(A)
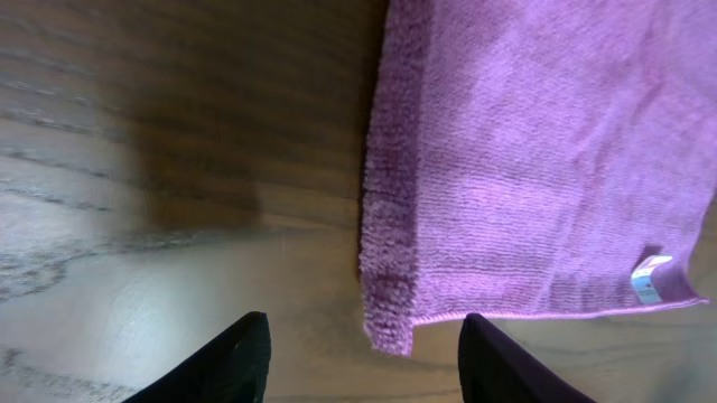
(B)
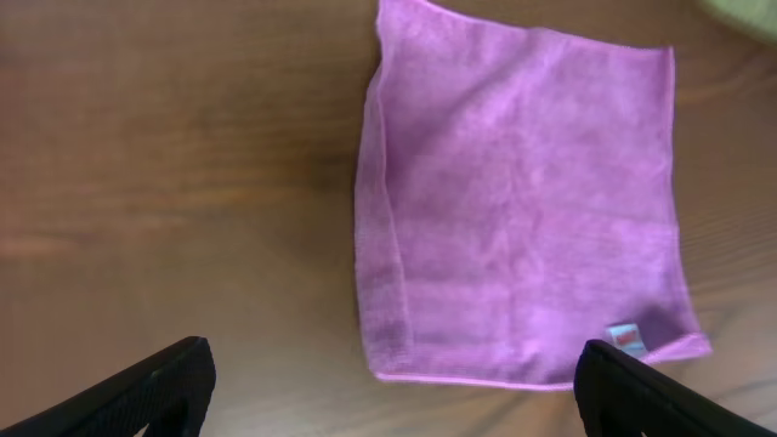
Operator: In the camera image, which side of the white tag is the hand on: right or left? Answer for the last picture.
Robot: left
